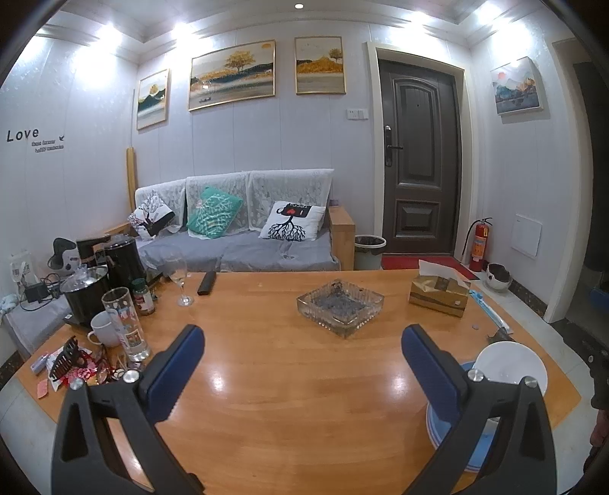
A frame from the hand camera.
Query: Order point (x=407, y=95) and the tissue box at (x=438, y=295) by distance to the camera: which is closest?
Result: The tissue box at (x=438, y=295) is closest.
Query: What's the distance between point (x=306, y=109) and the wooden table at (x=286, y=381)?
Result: About 6.1 ft, straight-line.
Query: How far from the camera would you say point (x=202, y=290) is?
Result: Close to 2.1 ft.
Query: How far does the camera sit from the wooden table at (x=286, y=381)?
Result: Looks like 1.1 ft.
